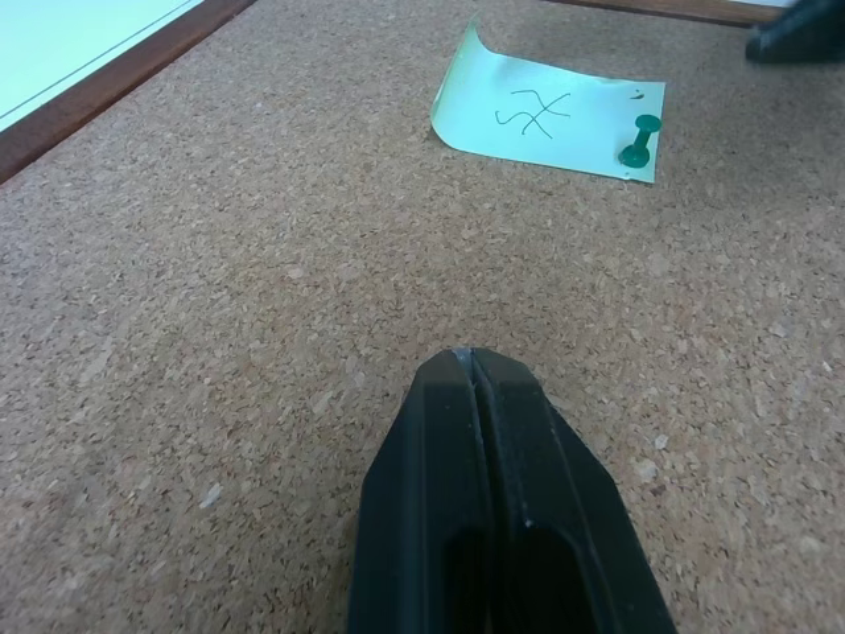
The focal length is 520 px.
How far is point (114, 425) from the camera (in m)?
0.10
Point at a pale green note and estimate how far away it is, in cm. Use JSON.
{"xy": [503, 106], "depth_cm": 16.6}
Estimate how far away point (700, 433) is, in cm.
9.7
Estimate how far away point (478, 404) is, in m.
0.08
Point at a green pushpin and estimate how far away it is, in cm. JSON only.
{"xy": [635, 155], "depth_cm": 14.5}
